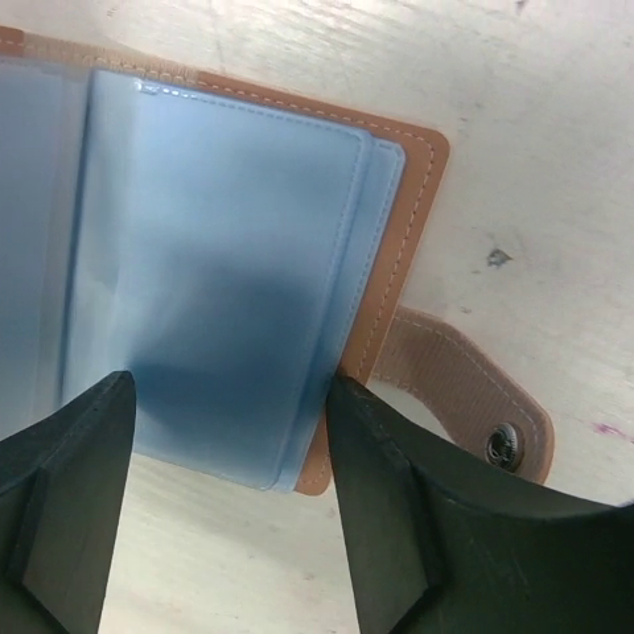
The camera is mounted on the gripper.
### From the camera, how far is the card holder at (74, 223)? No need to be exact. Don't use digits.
fifteen centimetres

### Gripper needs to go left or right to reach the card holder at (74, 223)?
left

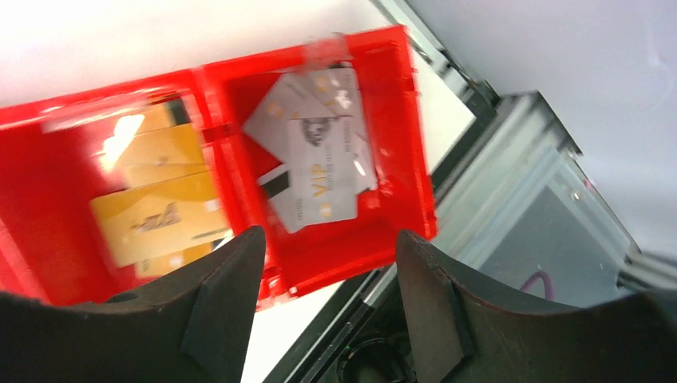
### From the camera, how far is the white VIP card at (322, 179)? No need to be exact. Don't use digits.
twenty-eight centimetres

